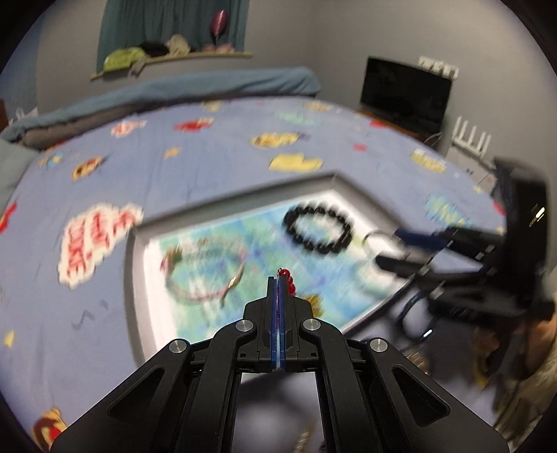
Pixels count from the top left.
Operator: I'd like the distance from the camera to point [378, 290]. Answer in millimetres. Digits only.
Robot: 199
Operator: Could you estimate how far point [311, 283] is from the camera, in millimetres? Digits only.
Robot: 206
Operator: Which has the larger depth value, point [337, 313] or point [295, 87]?
Robot: point [295, 87]
Operator: What is the distance between the camera and point [141, 316], in millimetres? Digits only.
Robot: 148
Operator: In this image, which is closer: point [145, 359] or point [415, 328]?
Robot: point [145, 359]
Operator: Estimate how far point [337, 313] lies from point [295, 87] in the physical scene. Answer in millimetres. Digits only.
Robot: 1185
